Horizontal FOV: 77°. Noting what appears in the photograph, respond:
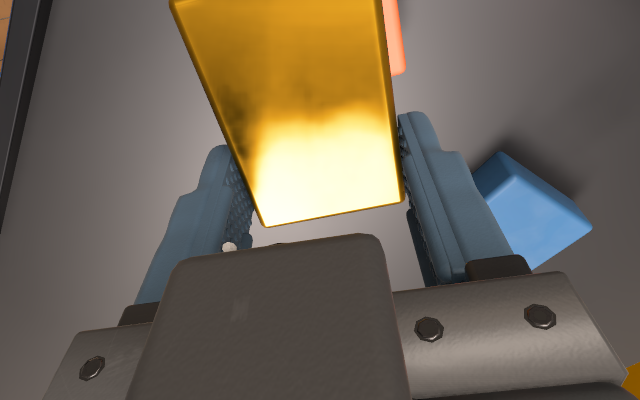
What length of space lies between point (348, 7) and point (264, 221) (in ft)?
0.279

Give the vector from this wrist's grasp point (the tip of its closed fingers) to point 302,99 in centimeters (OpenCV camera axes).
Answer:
(-0.6, -1.7, -2.8)

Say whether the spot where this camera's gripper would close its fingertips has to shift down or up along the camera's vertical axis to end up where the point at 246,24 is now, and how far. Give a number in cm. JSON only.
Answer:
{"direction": "up", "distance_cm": 3.5}

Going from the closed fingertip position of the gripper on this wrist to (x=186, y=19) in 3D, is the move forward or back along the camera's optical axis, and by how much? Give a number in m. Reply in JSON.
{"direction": "back", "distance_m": 0.043}

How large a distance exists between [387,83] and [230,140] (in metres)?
0.056

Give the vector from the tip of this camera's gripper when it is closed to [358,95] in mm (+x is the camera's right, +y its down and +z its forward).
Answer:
(12, -18, -28)

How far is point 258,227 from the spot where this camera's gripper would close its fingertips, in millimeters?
340

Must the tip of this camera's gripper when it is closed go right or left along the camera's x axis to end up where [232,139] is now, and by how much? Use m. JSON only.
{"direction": "left", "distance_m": 0.031}

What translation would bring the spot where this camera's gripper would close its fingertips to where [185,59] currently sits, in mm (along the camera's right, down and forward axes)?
(-120, -109, 198)

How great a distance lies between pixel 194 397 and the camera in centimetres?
4.2

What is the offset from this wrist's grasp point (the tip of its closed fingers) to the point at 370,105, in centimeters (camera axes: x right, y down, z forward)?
(1.6, -1.5, -2.6)

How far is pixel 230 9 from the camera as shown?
0.113 meters

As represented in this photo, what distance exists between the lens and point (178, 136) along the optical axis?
404mm

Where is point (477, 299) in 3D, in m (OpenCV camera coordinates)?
(0.027, 0.017, 0.069)

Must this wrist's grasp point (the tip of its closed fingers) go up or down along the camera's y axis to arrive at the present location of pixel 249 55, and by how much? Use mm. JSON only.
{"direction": "up", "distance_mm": 28}

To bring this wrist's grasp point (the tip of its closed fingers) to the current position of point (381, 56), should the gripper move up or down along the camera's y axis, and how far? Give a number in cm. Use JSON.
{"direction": "up", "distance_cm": 2.8}

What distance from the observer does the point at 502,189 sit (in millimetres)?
389

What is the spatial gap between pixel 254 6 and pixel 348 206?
7.8cm

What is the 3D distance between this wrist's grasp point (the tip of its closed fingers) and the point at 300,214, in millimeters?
23

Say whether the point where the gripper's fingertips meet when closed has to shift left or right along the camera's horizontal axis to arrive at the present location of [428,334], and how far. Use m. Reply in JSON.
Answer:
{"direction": "right", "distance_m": 0.017}
